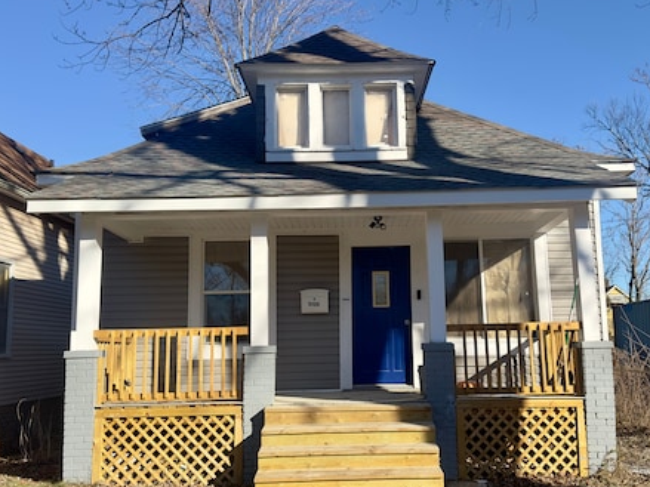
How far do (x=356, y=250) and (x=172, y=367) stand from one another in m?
3.12

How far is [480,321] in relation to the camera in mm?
8924

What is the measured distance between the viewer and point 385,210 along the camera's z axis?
7.30 m

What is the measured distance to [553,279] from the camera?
8948 millimetres

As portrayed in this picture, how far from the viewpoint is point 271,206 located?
7017mm

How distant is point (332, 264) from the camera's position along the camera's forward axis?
29.8 feet

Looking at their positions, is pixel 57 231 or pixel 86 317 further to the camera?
pixel 57 231

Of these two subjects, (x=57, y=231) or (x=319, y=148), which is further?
(x=57, y=231)

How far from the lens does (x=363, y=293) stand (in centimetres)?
906

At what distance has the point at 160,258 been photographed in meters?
9.11

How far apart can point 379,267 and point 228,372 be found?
8.79 feet

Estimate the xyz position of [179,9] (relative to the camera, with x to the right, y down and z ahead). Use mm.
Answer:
(-1334, -2156, 5795)

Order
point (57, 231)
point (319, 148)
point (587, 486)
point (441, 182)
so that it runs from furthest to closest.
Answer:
1. point (57, 231)
2. point (319, 148)
3. point (441, 182)
4. point (587, 486)

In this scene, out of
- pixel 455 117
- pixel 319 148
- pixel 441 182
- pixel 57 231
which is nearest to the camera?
pixel 441 182

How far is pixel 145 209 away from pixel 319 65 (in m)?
3.16

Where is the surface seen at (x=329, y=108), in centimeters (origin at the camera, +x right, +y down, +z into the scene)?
(7, -191, 877)

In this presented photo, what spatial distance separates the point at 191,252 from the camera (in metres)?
9.03

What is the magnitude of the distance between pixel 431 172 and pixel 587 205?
74.1 inches

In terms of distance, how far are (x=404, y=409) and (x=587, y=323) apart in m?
2.32

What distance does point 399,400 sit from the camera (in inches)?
282

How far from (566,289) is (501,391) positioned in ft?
9.33

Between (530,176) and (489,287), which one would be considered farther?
(489,287)

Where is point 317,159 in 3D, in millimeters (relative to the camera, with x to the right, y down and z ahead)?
(-94, -1141, 8344)
